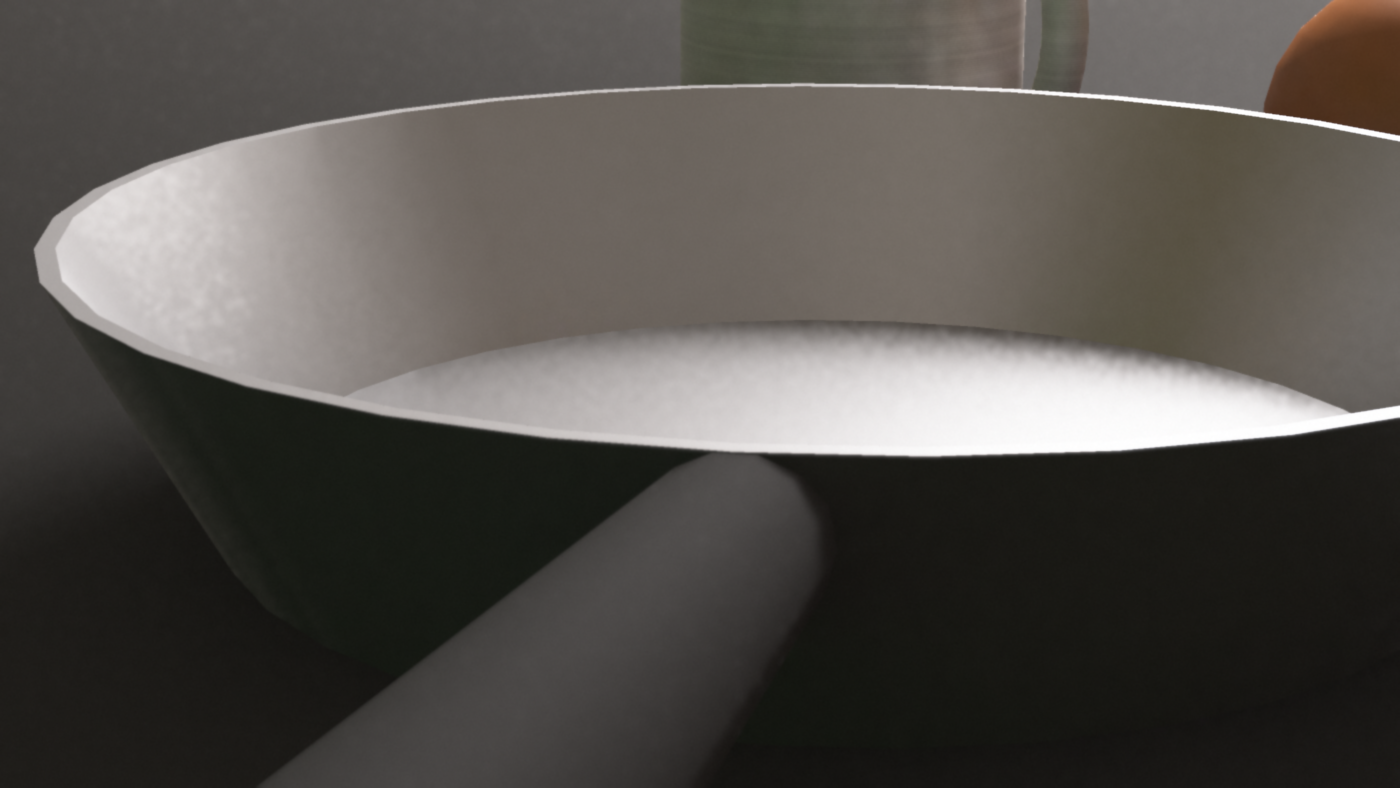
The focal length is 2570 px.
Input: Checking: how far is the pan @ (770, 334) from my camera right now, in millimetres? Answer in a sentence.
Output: It's roughly 481mm from the lens.
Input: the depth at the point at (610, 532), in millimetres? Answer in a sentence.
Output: It's roughly 222mm from the lens.
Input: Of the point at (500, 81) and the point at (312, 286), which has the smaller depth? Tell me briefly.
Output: Should be the point at (312, 286).
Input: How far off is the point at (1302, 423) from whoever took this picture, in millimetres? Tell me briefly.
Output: Close to 287mm.
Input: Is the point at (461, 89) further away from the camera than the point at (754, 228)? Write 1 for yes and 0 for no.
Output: 1
